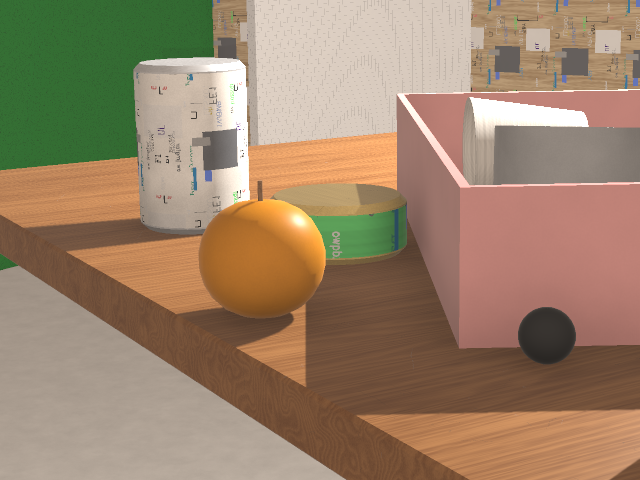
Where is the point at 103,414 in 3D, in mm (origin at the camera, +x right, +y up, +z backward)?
(-540, -435, -3212)

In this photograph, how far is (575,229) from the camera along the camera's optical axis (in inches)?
22.84

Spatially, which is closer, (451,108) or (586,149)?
(586,149)

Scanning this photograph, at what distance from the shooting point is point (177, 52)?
5354mm

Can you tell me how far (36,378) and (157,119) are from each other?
2.787 meters

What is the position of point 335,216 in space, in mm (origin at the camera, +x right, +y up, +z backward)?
(9, 14, -744)

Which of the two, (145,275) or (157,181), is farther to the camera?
(157,181)

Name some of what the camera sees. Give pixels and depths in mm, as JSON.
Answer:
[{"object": "ball", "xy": [546, 335], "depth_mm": 553}, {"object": "can", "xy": [353, 219], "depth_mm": 745}]

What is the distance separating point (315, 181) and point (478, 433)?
1.854ft

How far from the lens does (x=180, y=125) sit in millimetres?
825

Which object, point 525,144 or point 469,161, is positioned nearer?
point 525,144

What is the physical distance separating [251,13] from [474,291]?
3106mm

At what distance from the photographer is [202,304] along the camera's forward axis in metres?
0.674

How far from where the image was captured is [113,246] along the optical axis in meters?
0.813

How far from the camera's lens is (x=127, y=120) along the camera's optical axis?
5.165 meters

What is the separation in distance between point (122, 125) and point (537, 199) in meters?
4.675

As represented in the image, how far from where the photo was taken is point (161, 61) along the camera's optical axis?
0.858 m

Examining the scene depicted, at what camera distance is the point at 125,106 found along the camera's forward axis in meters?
5.147
